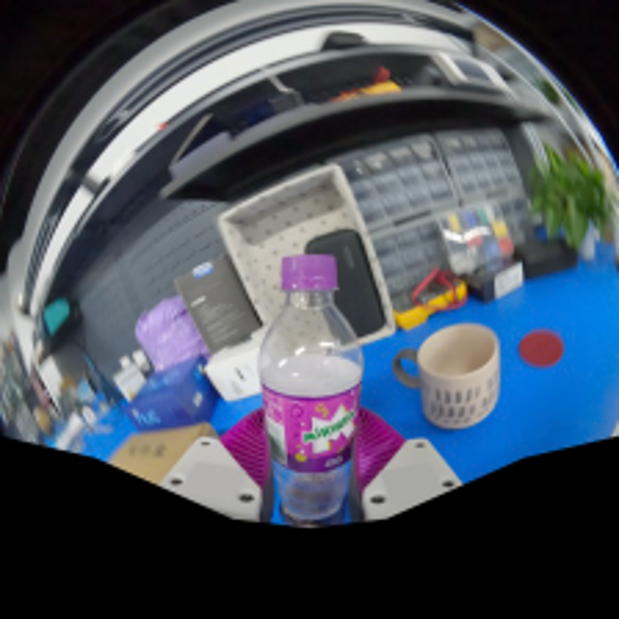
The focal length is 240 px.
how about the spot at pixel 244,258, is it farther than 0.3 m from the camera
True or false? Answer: True.
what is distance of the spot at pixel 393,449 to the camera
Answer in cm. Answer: 9
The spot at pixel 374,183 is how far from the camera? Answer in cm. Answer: 46
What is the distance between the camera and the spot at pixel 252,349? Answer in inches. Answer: 18
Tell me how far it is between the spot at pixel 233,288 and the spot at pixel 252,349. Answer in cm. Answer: 15
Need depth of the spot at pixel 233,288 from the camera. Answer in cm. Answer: 52
